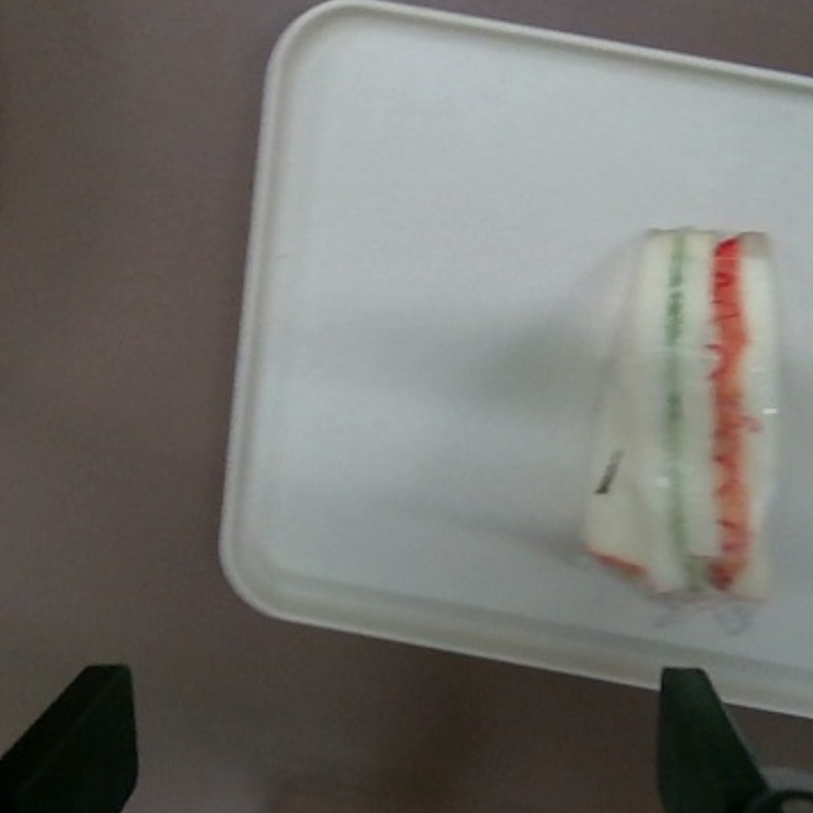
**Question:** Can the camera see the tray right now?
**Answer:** yes

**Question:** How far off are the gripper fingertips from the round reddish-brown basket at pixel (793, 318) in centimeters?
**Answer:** not in view

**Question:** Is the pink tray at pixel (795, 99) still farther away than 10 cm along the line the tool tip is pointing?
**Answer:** not in the image

